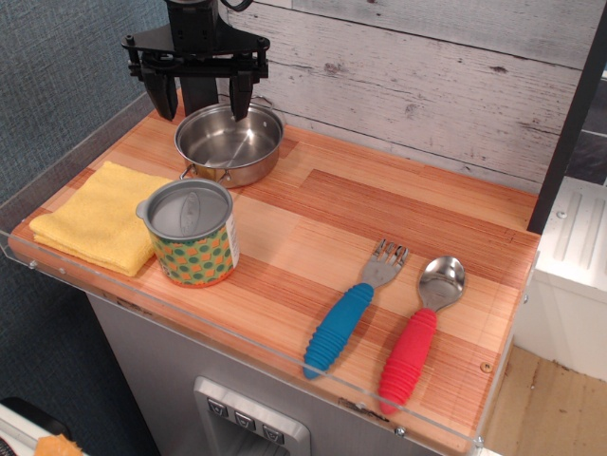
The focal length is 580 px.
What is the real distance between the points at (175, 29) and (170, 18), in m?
0.009
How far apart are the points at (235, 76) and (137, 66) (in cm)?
7.2
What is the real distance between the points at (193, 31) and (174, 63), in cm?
4.1
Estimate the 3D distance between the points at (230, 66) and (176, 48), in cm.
4.2
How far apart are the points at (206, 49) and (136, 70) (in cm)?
6.0
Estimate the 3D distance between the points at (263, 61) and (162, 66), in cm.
7.4
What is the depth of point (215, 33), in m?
0.41
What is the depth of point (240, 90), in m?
0.43
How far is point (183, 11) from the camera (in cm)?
37.7
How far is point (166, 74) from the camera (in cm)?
42.2
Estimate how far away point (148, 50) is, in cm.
40.6
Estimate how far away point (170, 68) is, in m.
0.42
